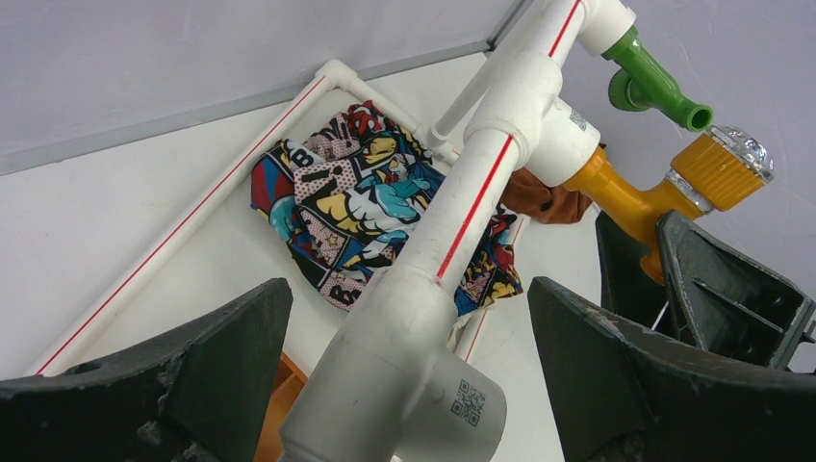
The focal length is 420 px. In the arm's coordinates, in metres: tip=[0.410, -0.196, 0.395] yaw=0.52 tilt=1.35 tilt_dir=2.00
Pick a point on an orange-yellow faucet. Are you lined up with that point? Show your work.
Orange-yellow faucet: pixel (721, 170)
Spot straight below the gripper: (408, 284)
Offset right in the image ≈ 0.164 m
Offset up in the image ≈ 0.072 m
Image right, in the arm's axes = (cos(yaw), sin(yaw)) = (cos(0.52), sin(0.52)) = (0.868, 0.497)
Image up, in the arm's axes = (-sin(yaw), cos(yaw)) = (-0.497, 0.868)
Move = offset right · image right + offset up · image up = 0.164 · (0.868, 0.497) + 0.072 · (-0.497, 0.868) = (0.107, 0.144) m
Goal = tip + move = (0.410, -0.196) + (0.107, 0.144) = (0.517, -0.052) m
Length of the move = √(0.107² + 0.144²) = 0.179 m
Lined up (within 0.02 m)? 0.179 ≥ 0.02, so no
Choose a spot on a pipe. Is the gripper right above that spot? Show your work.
Pipe: pixel (61, 356)
Spot straight below the gripper: (408, 284)
Offset right in the image ≈ -0.211 m
Offset up in the image ≈ 0.018 m, ignoring height (the point only appears below the landing spot because of the viewpoint)
Image right, in the arm's axes = (cos(yaw), sin(yaw)) = (cos(0.52), sin(0.52)) = (0.868, 0.497)
Image up, in the arm's axes = (-sin(yaw), cos(yaw)) = (-0.497, 0.868)
Move = offset right · image right + offset up · image up = -0.211 · (0.868, 0.497) + 0.018 · (-0.497, 0.868) = (-0.192, -0.089) m
Goal = tip + move = (0.410, -0.196) + (-0.192, -0.089) = (0.218, -0.285) m
Length of the move = √((-0.192)² + (-0.089)²) = 0.212 m
Lined up (within 0.02 m)? 0.212 ≥ 0.02, so no
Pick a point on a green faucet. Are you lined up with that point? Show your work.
Green faucet: pixel (644, 89)
Spot straight below the gripper: (408, 284)
Offset right in the image ≈ 0.203 m
Offset up in the image ≈ 0.187 m
Image right, in the arm's axes = (cos(yaw), sin(yaw)) = (cos(0.52), sin(0.52)) = (0.868, 0.497)
Image up, in the arm's axes = (-sin(yaw), cos(yaw)) = (-0.497, 0.868)
Move = offset right · image right + offset up · image up = 0.203 · (0.868, 0.497) + 0.187 · (-0.497, 0.868) = (0.083, 0.263) m
Goal = tip + move = (0.410, -0.196) + (0.083, 0.263) = (0.493, 0.067) m
Length of the move = √(0.083² + 0.263²) = 0.276 m
Lined up (within 0.02 m)? 0.276 ≥ 0.02, so no
